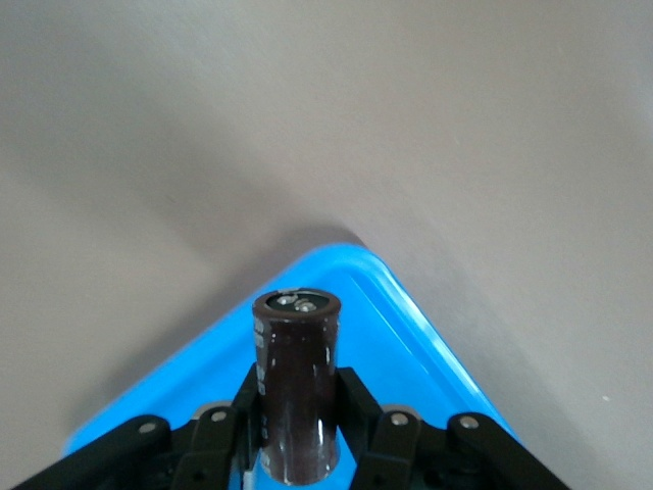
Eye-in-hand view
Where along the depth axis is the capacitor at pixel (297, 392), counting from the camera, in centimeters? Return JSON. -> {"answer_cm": 12.4}
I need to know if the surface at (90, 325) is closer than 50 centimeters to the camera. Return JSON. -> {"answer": true}
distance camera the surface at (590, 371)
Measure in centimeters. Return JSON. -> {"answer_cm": 29.9}
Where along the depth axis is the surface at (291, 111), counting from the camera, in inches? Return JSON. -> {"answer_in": 10.0}
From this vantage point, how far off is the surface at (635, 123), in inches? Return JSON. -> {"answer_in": 10.3}
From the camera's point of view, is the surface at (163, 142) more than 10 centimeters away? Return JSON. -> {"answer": true}
